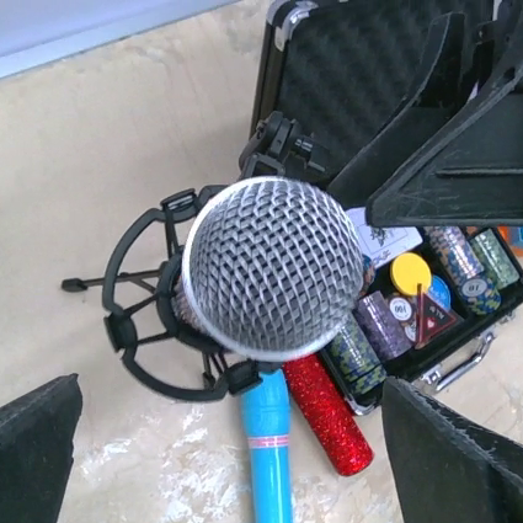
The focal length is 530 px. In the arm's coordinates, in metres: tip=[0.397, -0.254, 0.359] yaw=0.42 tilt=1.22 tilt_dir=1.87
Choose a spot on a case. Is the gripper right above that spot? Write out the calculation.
Case: at (343, 48)
Where the gripper would land: (114, 459)
Offset right in the image ~ 0.134 m
Offset up in the image ~ 0.314 m
Image right, in the arm's axes = (cos(yaw), sin(yaw)) = (cos(0.42), sin(0.42)) = (0.913, 0.408)
Image up, in the arm's axes = (-sin(yaw), cos(yaw)) = (-0.408, 0.913)
Move = offset right * image right + offset up * image up = 0.134 * (0.913, 0.408) + 0.314 * (-0.408, 0.913) = (-0.006, 0.341) m
New position = tip + move = (0.397, -0.254) + (-0.006, 0.341) = (0.391, 0.087) m
Length of the move = sqrt((-0.006)**2 + 0.341**2) = 0.341 m
Lined up (within 0.02 m)? 0.341 >= 0.02, so no
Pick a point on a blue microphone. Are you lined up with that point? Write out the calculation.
Blue microphone: at (263, 400)
Where the gripper would land: (114, 459)
Offset right in the image ~ 0.120 m
Offset up in the image ~ 0.050 m
Image right, in the arm's axes = (cos(yaw), sin(yaw)) = (cos(0.42), sin(0.42)) = (0.913, 0.408)
Image up, in the arm's axes = (-sin(yaw), cos(yaw)) = (-0.408, 0.913)
Move = offset right * image right + offset up * image up = 0.120 * (0.913, 0.408) + 0.050 * (-0.408, 0.913) = (0.089, 0.095) m
New position = tip + move = (0.397, -0.254) + (0.089, 0.095) = (0.486, -0.159) m
Length of the move = sqrt(0.089**2 + 0.095**2) = 0.130 m
Lined up (within 0.02 m)? 0.130 >= 0.02, so no
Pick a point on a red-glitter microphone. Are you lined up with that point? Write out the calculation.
Red-glitter microphone: at (310, 387)
Where the gripper would land: (114, 459)
Offset right in the image ~ 0.169 m
Offset up in the image ~ 0.067 m
Image right, in the arm's axes = (cos(yaw), sin(yaw)) = (cos(0.42), sin(0.42)) = (0.913, 0.408)
Image up, in the arm's axes = (-sin(yaw), cos(yaw)) = (-0.408, 0.913)
Move = offset right * image right + offset up * image up = 0.169 * (0.913, 0.408) + 0.067 * (-0.408, 0.913) = (0.127, 0.130) m
New position = tip + move = (0.397, -0.254) + (0.127, 0.130) = (0.524, -0.124) m
Length of the move = sqrt(0.127**2 + 0.130**2) = 0.182 m
Lined up (within 0.02 m)? 0.182 >= 0.02, so no
